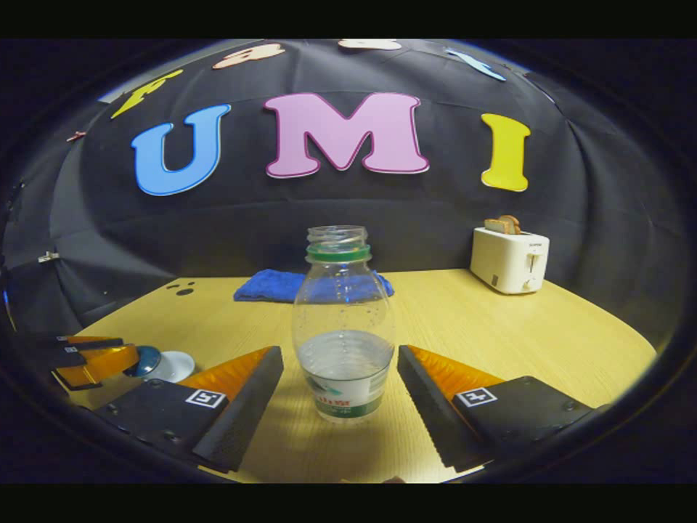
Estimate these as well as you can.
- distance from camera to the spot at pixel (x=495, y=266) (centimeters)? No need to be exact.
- 47 cm
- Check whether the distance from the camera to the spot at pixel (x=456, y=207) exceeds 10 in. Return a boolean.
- True
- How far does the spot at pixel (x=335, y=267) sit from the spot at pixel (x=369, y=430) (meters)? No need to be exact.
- 0.18 m
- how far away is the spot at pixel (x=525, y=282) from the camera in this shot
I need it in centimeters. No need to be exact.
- 41 cm
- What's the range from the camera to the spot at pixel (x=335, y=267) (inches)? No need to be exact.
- 5 in
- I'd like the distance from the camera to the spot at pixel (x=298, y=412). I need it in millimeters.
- 193 mm
